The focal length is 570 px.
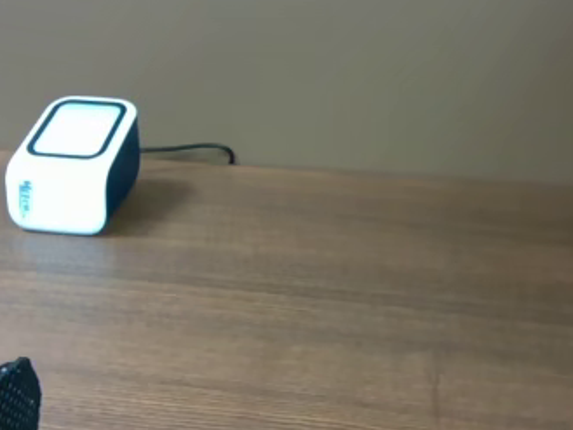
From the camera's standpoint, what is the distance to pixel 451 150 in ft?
2.032

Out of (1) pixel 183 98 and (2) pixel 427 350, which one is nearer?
(2) pixel 427 350

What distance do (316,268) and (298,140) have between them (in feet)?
0.689

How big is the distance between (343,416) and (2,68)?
1.752 feet

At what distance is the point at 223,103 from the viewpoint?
0.621 m

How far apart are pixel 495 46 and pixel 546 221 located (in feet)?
0.607

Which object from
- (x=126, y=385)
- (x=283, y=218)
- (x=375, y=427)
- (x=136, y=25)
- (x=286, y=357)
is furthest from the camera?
(x=136, y=25)

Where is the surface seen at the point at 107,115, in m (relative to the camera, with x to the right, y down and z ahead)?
(-0.167, -0.094, 0.532)

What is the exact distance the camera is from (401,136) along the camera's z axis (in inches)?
24.30

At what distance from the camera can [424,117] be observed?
0.605m

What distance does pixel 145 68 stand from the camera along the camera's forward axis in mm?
610

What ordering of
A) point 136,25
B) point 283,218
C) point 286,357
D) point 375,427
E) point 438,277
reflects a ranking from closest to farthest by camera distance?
point 375,427 → point 286,357 → point 438,277 → point 283,218 → point 136,25

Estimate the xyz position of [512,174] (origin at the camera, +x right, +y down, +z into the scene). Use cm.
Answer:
(25.6, -4.5, 62.6)

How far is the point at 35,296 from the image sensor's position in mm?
424

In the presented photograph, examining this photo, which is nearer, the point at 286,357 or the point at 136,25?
the point at 286,357

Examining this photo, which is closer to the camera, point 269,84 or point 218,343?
point 218,343

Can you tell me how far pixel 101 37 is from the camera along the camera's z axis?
23.56 inches

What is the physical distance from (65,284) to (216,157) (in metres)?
0.259

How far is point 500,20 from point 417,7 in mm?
85

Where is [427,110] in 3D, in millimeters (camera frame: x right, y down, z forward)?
(153, -113, 600)

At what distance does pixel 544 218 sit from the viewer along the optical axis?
55.1 centimetres

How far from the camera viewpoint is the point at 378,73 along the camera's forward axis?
1.923 ft

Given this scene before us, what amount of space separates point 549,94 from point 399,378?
0.379 m
